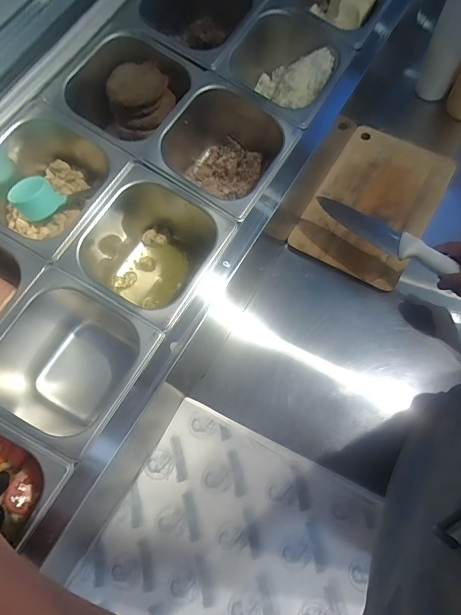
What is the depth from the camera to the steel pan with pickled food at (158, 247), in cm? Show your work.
Opposite edges: (96, 211), (200, 282)
True size parallel to the image plane ≈ 17.3 cm
Size in pixels = sqrt((200 - 96)^2 + (282 - 211)^2) = 126 px
Focal length ≈ 370 px
Distance = focal length * true size / size in pixels = 370 * 17.3 / 126 = 50.8 cm
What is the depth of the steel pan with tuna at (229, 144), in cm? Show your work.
Opposite edges: (166, 126), (261, 186)
True size parallel to the image plane ≈ 16.6 cm
Size in pixels = sqrt((261 - 166)^2 + (186 - 126)^2) = 112 px
Distance = focal length * true size / size in pixels = 370 * 16.6 / 112 = 54.8 cm
